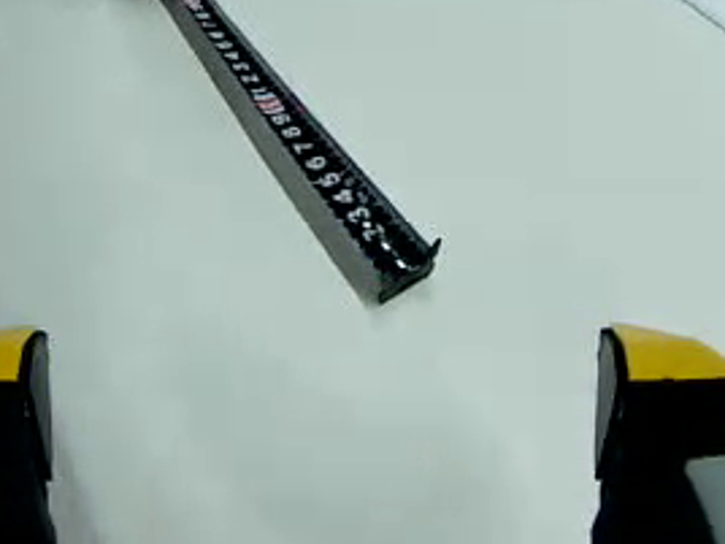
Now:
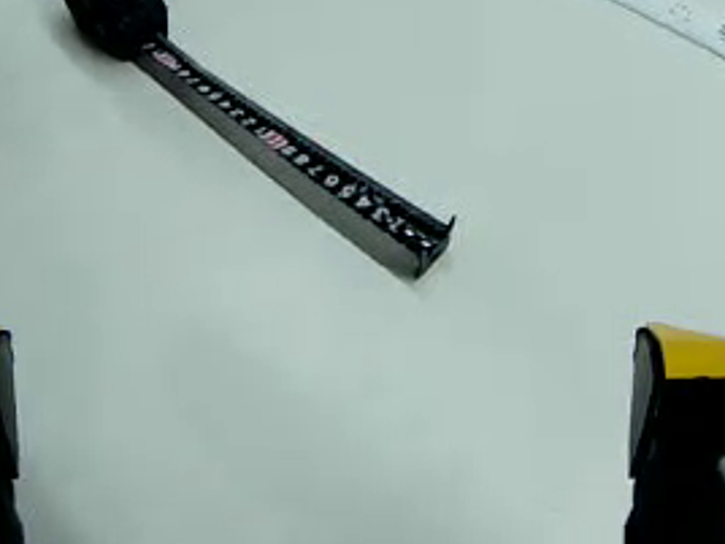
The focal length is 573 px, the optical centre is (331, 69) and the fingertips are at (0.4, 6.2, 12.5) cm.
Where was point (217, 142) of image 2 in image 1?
[214, 94]
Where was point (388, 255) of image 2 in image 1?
[354, 270]
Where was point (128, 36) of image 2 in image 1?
out of view
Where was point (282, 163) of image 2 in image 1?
[268, 132]
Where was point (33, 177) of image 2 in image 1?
[24, 98]
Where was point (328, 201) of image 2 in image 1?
[305, 187]
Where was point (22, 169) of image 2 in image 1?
[17, 88]
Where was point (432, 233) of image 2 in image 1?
[412, 253]
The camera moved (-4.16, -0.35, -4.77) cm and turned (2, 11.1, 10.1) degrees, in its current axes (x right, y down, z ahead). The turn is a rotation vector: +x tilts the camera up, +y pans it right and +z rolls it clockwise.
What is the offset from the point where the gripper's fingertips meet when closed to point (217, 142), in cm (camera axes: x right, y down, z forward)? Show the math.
Match in image 1: (214, 94)
Lens distortion: small
Without the rotation = (214, 94) rotated by (-2, -11.1, -10.1) degrees = (101, 148)
Disparity in x = 101 - 217 = -116 px
Pixels from centre = 101 - 331 = -230 px
Depth = (focal length * move right - pixels from centre * move ahead) / disparity = (573 * (-4.16) - (-230) * (-4.77)) / (-116) = (-2383.68 - 1097.1) / (-116) = -3480.78 / (-116) = 30.0 cm
Right of the camera: about -6.1 cm
Down from the camera: about 3.9 cm
Offset = (right, down, depth) - fingertips = (-6.1, 3.9, 30.0) - (0.4, 6.2, 12.5) = (-6.5, -2.3, 17.5) cm
If I closed now, would that point be between the fingertips? no
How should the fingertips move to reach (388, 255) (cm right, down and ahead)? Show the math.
Match in image 1: (354, 270)
Lens distortion: small
Without the rotation = (354, 270) rotated by (-2, -11.1, -10.1) degrees = (280, 296)
Disparity in x = 280 - 388 = -108 px
Pixels from centre = 280 - 331 = -51 px
Depth = (focal length * move right - pixels from centre * move ahead) / disparity = (573 * (-4.16) - (-51) * (-4.77)) / (-108) = (-2383.68 - 243.27) / (-108) = -2626.95 / (-108) = 24.3 cm
Right of the camera: about 2.5 cm
Down from the camera: about 8.2 cm
Offset = (right, down, depth) - fingertips = (2.5, 8.2, 24.3) - (0.4, 6.2, 12.5) = (2.1, 2.0, 11.8) cm
If I closed now, would that point be between the fingertips? no
